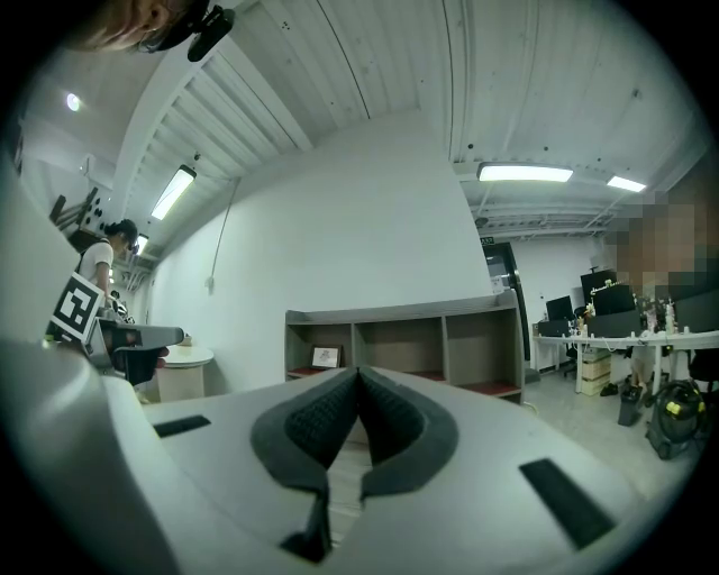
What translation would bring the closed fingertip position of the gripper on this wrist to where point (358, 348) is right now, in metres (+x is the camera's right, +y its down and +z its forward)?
(0.006, 0.179, 0.491)

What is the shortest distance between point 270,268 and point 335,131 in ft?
4.176

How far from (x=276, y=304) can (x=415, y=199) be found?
3.040 feet

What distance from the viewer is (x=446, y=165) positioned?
2.511ft

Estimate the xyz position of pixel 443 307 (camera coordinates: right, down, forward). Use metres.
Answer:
(0.322, 0.083, 0.609)

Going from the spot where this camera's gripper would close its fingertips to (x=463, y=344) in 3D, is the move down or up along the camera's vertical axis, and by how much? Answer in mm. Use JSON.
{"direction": "down", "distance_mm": 168}

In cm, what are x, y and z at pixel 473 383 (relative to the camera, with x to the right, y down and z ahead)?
(42.9, 36.8, 51.2)

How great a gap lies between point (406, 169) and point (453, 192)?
306 millimetres

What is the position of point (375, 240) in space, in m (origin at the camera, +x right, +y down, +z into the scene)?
(0.079, -0.213, 0.789)

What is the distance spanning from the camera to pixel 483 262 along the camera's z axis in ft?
2.018

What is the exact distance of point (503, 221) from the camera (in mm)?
2392

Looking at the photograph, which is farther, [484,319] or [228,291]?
[228,291]

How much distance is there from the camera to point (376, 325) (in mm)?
685

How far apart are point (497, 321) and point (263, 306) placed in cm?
115.8

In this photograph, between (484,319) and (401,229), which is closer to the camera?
(484,319)

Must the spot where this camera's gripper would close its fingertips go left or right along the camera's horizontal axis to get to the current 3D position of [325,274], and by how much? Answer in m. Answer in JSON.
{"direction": "left", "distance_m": 0.162}

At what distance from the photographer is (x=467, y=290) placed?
2.014 feet

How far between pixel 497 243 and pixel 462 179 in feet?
7.274

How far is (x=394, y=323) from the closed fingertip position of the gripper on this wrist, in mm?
588

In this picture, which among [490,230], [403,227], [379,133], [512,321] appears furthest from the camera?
[490,230]

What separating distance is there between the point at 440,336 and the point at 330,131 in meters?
1.726

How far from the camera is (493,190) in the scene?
1771 mm

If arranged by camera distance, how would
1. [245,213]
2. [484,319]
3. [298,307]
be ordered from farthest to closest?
[245,213], [298,307], [484,319]

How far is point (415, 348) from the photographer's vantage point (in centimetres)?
61.8

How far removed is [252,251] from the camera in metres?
1.077

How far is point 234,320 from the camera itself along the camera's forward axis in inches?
39.06

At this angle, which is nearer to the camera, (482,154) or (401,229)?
(401,229)
